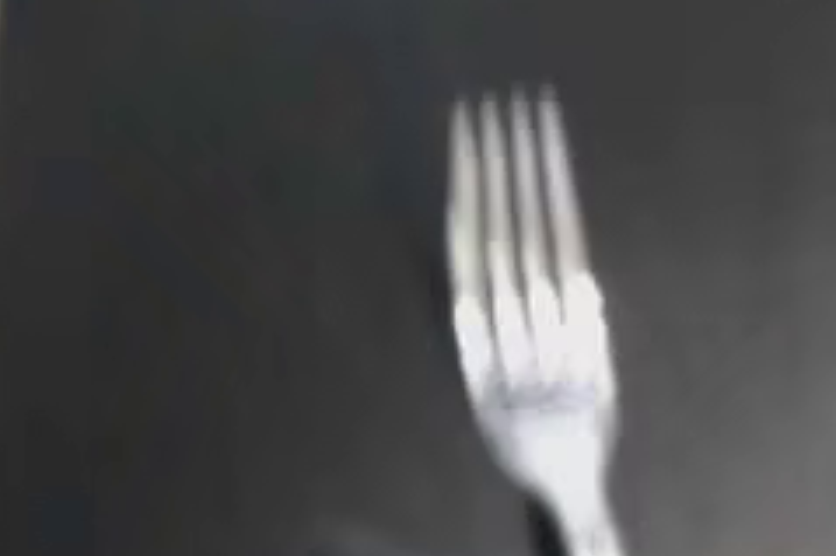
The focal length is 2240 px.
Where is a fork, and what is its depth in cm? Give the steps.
Position in the image: (522, 284)
Edge pixels: (469, 392), (613, 365)
Size in pixels = sqrt((613 - 469)^2 + (392 - 365)^2) = 147 px
Actual size ≈ 2.7 cm
Distance = focal length * actual size / size in pixels = 2240 * 2.7 / 147 = 41.1 cm
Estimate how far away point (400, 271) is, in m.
0.402
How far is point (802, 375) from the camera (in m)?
0.402
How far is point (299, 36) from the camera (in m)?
0.409
